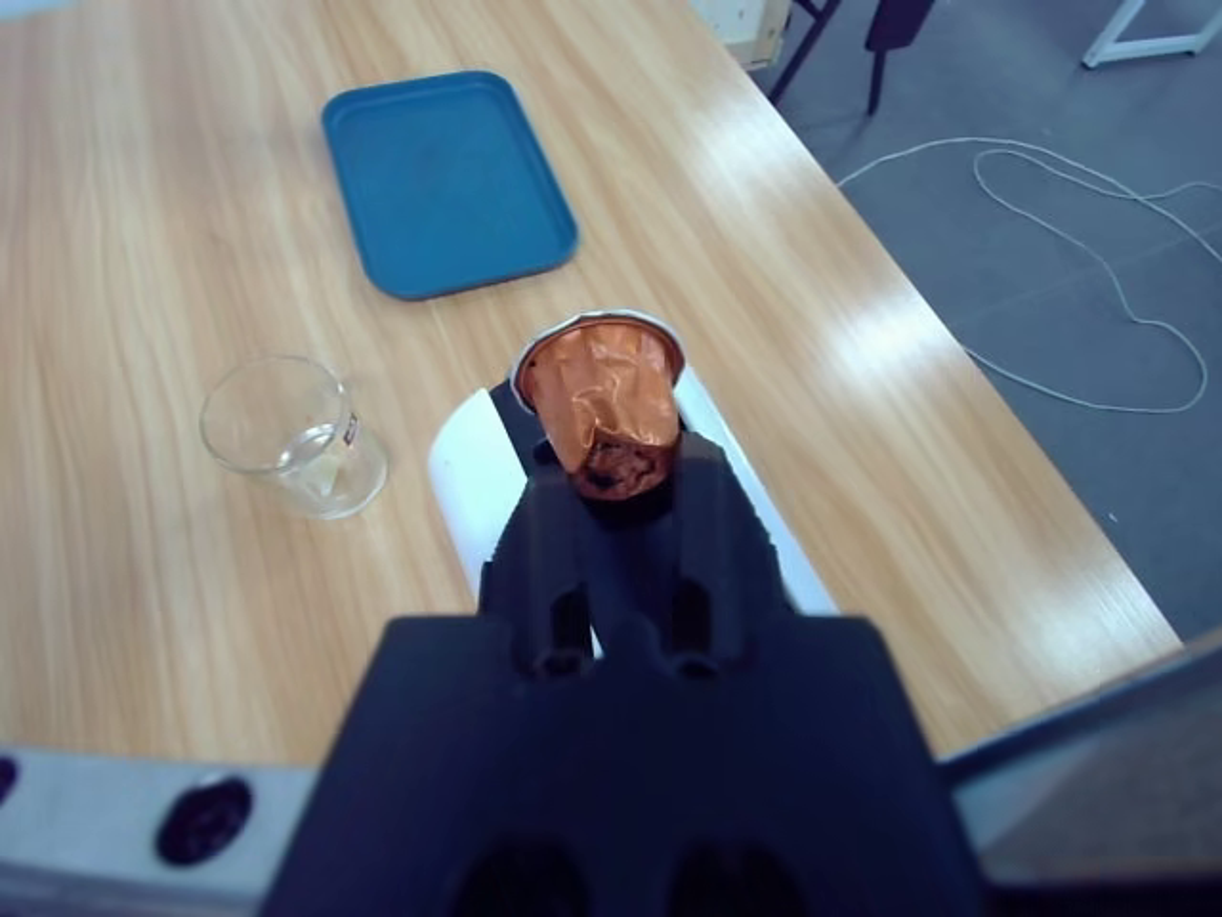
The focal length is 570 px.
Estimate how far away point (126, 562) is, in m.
0.341
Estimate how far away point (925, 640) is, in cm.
37.3
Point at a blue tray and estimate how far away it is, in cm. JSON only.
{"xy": [455, 205], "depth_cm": 47.2}
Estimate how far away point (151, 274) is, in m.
0.420
